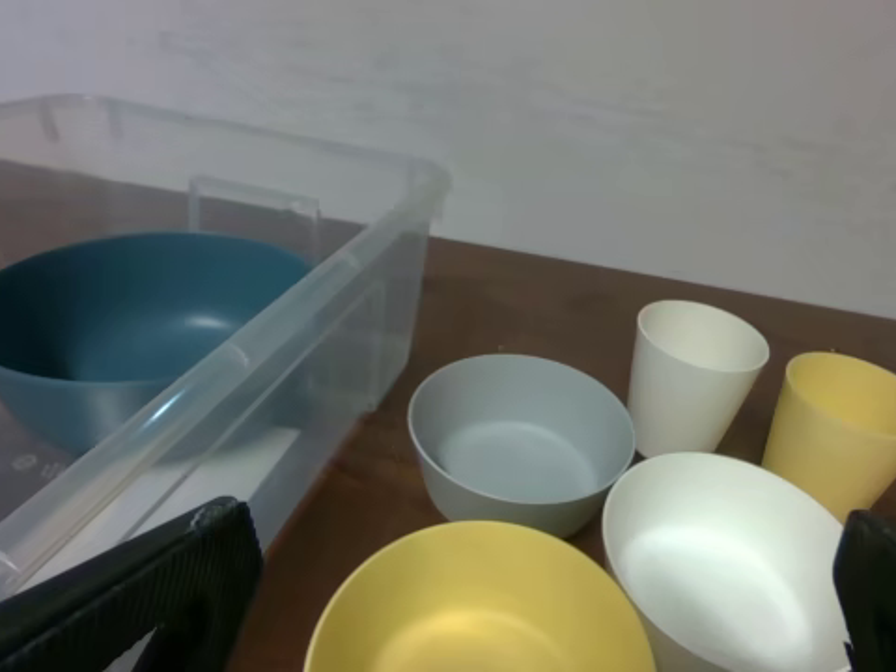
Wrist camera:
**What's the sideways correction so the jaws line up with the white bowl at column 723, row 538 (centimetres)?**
right 9.7

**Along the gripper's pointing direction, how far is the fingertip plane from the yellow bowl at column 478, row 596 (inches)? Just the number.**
4.7

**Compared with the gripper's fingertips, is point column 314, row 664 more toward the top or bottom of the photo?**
bottom

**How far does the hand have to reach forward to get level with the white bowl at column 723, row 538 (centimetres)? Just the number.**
17.4

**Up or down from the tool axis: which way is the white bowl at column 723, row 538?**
down

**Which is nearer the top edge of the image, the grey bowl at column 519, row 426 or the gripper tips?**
the grey bowl at column 519, row 426

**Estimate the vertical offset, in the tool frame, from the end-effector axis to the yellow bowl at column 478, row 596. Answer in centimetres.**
down 14.2

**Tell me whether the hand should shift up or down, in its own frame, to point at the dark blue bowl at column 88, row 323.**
down

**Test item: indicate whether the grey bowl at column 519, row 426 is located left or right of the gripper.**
left

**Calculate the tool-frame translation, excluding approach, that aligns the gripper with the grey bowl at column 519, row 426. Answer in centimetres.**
left 1.3, down 14.0

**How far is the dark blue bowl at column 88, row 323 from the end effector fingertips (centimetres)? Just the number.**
36.8

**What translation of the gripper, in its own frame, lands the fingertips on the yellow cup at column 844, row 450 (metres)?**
right 0.151, down 0.106, forward 0.177

